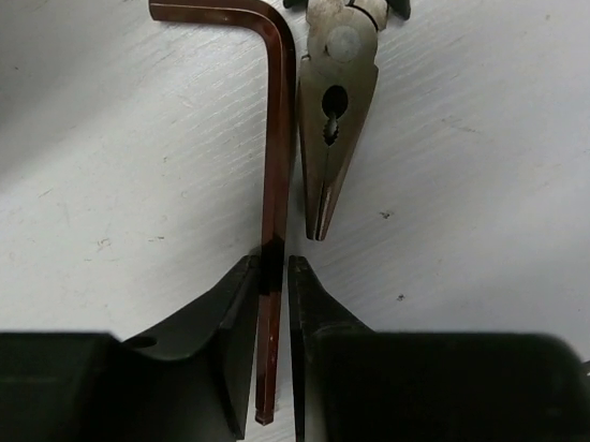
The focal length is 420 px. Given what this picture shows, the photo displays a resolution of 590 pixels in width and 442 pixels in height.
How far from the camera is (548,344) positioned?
0.113ft

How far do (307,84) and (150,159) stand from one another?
0.182 ft

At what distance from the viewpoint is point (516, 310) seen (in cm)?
16.0

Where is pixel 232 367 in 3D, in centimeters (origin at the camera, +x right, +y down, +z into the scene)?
(-1.3, 3.1, 8.8)

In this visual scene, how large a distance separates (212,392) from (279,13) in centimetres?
9.9

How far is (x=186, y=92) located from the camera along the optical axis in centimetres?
12.5

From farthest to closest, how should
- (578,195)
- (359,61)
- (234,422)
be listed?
1. (578,195)
2. (359,61)
3. (234,422)

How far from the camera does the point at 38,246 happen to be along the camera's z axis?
0.478 feet

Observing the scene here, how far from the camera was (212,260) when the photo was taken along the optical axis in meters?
0.149

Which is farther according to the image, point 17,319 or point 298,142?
point 17,319

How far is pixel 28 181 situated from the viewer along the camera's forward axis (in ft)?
0.445

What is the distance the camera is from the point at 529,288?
156 mm

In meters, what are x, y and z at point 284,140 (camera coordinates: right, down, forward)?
(-0.003, -0.025, 0.129)

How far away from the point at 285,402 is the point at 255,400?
0.042 feet

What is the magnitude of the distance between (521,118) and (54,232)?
0.519 feet

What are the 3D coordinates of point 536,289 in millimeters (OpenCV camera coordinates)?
(89, 25, 156)

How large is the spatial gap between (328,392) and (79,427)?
20 millimetres

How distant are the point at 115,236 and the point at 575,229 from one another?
6.29 inches

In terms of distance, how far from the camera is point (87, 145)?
0.430 ft

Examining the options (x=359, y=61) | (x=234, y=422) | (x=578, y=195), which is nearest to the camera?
(x=234, y=422)

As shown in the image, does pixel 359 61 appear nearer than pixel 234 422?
No

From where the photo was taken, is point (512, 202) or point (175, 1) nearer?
point (175, 1)

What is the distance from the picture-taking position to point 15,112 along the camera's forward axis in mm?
126
